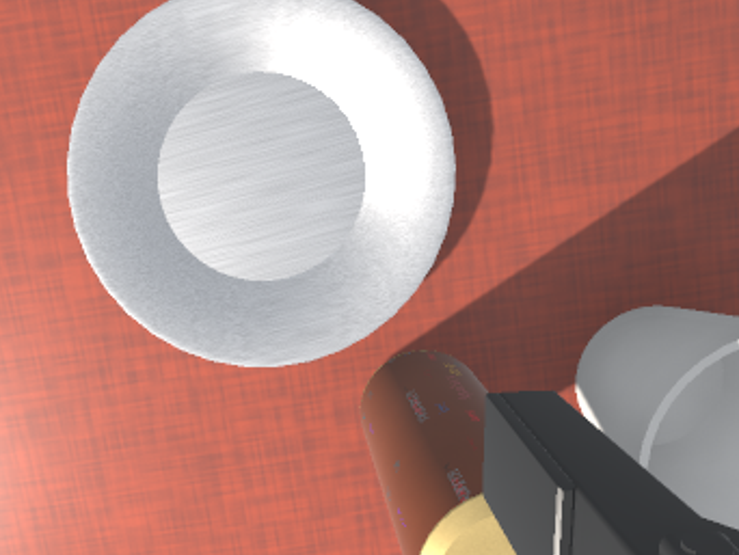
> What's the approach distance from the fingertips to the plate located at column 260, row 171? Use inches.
7.7 inches more.
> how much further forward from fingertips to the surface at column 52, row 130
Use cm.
20.1 centimetres along the approach axis.
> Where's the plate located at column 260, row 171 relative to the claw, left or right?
Right, judging by the image.
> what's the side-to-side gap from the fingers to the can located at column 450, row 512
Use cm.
6.5 centimetres to the right, approximately.
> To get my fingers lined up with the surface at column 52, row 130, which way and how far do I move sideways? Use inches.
2.7 inches to the left, more or less.
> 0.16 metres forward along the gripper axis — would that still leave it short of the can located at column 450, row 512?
Nope.
